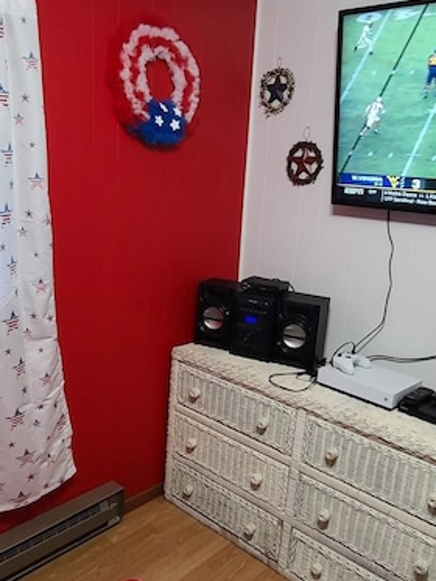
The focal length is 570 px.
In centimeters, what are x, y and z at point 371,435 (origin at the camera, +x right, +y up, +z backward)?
(52, -50, -192)

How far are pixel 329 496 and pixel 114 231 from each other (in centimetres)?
130

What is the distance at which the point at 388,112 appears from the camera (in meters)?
2.18

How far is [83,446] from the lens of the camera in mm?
2345

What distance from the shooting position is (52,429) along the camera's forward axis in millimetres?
2123

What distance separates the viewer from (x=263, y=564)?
7.49 ft

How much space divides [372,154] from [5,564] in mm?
2079

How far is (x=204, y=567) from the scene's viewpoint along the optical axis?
7.33 ft

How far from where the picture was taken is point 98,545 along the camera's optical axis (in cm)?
231

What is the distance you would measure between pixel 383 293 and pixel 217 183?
0.90 meters

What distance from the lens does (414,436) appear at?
6.12 feet

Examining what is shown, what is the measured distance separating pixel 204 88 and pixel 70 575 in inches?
81.2

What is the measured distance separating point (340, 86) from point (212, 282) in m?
0.95

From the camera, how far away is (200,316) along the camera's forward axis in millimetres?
2604

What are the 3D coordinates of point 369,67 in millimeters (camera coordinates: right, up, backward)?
(570, 825, -2218)

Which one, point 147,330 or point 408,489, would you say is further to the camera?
point 147,330

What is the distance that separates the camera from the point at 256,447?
7.44ft

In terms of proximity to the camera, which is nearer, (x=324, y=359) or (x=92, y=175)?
(x=92, y=175)

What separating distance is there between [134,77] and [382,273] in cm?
123

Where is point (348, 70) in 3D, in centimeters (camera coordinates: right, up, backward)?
(50, 83, -227)
